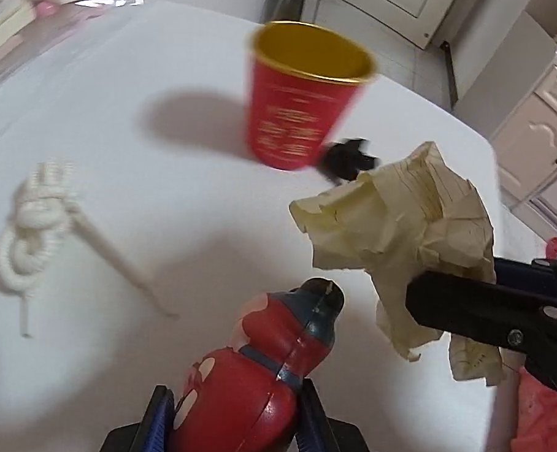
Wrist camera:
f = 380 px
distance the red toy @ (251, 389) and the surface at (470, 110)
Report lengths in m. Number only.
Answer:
1.93
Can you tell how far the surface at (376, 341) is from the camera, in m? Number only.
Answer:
0.19
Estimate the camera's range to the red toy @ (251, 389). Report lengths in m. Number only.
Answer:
0.09
